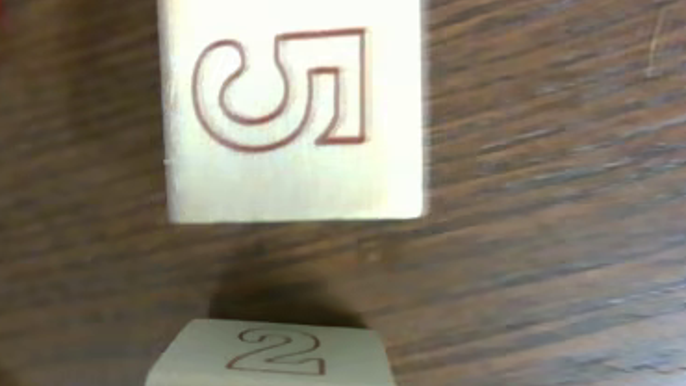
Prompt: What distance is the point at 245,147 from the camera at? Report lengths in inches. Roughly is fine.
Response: 3

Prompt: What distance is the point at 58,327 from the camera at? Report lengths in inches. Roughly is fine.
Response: 4

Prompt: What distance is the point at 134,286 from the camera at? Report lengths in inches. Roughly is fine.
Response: 4

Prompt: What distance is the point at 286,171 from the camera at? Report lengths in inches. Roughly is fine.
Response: 3

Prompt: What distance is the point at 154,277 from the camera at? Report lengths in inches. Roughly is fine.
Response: 4

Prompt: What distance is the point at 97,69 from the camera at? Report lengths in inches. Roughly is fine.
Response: 4

